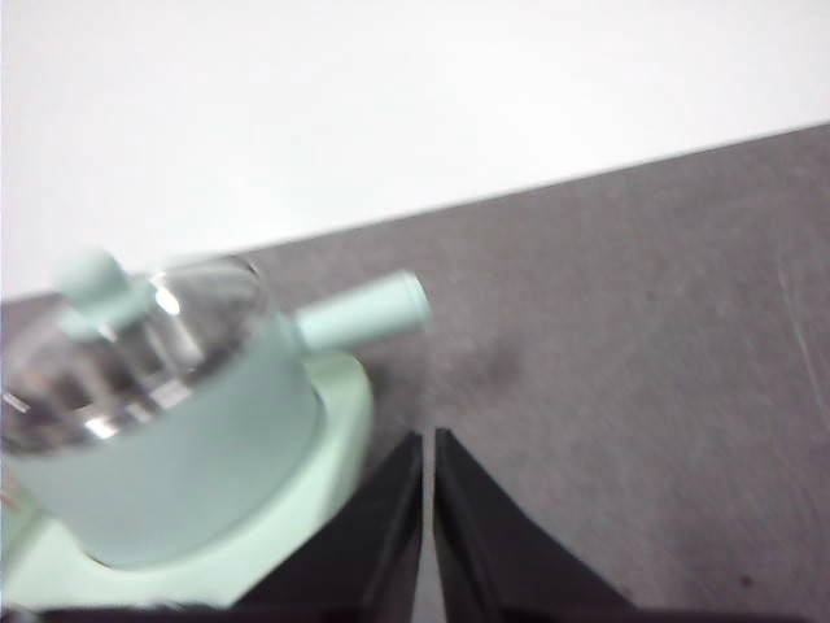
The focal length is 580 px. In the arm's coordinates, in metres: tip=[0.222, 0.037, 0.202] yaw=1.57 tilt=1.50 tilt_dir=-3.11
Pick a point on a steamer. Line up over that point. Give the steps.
Steamer: at (157, 415)
Where the gripper would land: below the picture
Offset right in the picture ≈ -0.138 m
Offset up in the picture ≈ 0.117 m
Picture right, in the arm's axes = (cos(yaw), sin(yaw)) = (cos(1.57), sin(1.57)) = (0.001, 1.000)
Picture up, in the arm's axes = (-sin(yaw), cos(yaw)) = (-1.000, 0.001)
Move = offset right × picture right + offset up × picture up = -0.138 × (0.001, 1.000) + 0.117 × (-1.000, 0.001) = (-0.117, -0.138) m
Goal = tip + move = (0.222, 0.037) + (-0.117, -0.138) = (0.105, -0.101) m
Length of the move = √((-0.117)² + (-0.138)²) = 0.181 m
Lined up already (within 0.02 m)? 0.181 ≥ 0.02, so no
